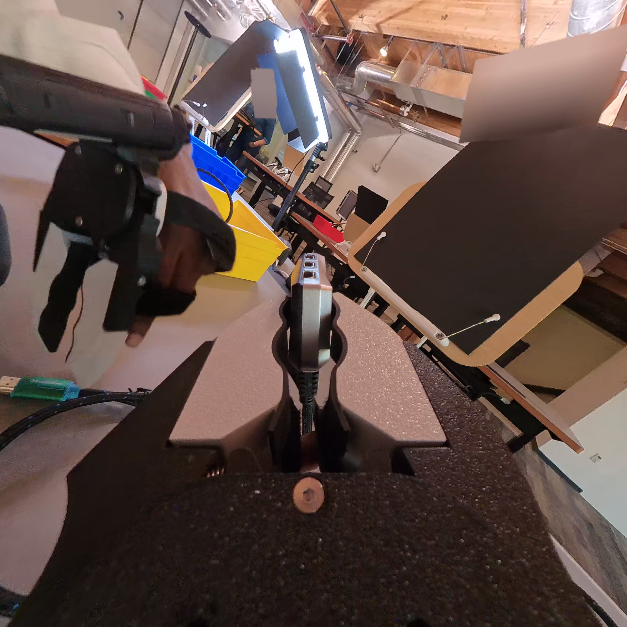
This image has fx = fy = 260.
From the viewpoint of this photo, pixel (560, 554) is 43.2 centimetres away.
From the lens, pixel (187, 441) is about 6.3 centimetres away.
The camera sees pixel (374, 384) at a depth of 7.8 centimetres.
